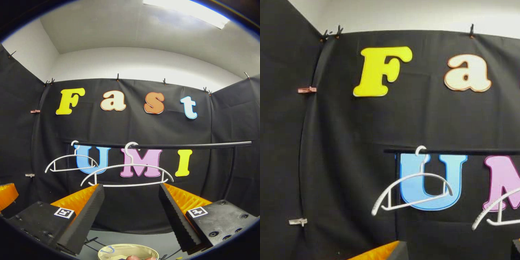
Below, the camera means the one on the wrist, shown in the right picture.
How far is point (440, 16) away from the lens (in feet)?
3.978

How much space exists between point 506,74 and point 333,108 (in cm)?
91.5

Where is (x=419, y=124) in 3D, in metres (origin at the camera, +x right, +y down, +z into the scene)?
(0.135, -0.027, 1.016)

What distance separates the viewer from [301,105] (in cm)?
111.6

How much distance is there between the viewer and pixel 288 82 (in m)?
0.999

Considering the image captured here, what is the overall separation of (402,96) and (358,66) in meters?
0.330

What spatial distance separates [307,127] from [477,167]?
0.893 metres

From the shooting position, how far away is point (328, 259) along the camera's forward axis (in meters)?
0.991

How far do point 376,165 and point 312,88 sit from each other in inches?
23.43

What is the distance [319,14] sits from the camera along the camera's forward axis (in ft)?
4.774

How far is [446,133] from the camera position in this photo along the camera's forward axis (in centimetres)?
97.8

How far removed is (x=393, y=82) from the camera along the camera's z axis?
3.560ft

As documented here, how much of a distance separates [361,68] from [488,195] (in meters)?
0.970

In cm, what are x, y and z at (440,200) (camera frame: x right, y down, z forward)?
(21.8, 36.2, 92.6)

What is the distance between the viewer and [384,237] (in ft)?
3.114

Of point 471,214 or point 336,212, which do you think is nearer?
point 471,214

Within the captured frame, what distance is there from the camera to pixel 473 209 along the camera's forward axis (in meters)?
0.877

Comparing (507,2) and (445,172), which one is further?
(507,2)

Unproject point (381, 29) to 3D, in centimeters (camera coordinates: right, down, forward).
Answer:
(-9.5, -70.4, 125.4)

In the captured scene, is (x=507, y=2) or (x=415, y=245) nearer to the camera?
(x=415, y=245)

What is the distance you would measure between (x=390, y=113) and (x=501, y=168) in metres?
0.603
